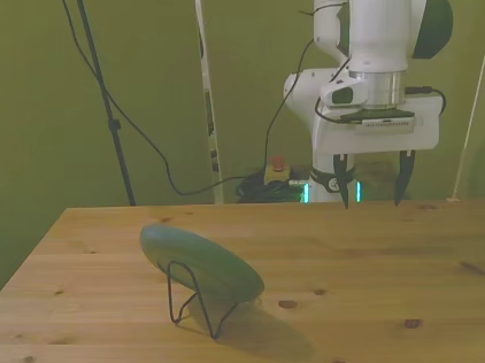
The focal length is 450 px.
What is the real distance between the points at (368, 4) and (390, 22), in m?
0.038
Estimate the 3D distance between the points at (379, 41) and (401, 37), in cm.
3.1
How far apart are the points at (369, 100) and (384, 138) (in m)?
0.074
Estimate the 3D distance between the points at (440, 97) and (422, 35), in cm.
9.9
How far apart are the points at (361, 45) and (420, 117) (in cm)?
14.6
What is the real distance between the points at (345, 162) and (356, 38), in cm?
18.5
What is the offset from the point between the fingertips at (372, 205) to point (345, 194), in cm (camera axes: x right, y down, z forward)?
-5.1, -1.6, -2.1
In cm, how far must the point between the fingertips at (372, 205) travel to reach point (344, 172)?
8.4
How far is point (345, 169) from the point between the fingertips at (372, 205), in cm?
8.8
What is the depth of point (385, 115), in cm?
66.8
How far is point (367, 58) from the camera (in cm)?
63.0
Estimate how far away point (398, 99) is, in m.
0.651
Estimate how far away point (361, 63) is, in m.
0.639
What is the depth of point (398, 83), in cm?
63.9
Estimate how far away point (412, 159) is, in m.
0.720
